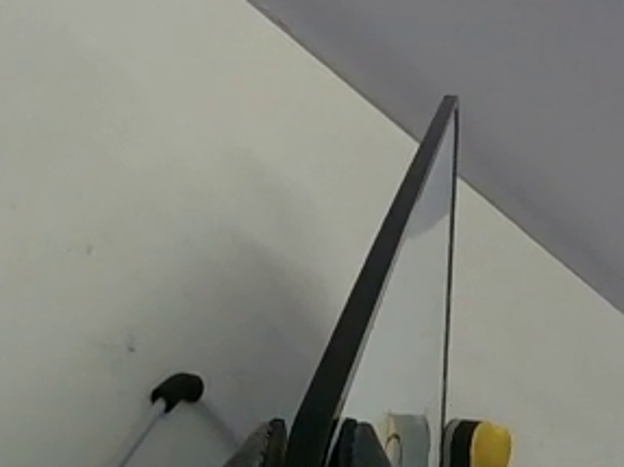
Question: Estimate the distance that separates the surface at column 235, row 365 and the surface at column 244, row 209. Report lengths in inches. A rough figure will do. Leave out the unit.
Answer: 4

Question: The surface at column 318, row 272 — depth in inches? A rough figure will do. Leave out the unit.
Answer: 19

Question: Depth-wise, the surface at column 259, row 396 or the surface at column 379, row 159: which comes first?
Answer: surface at column 259, row 396

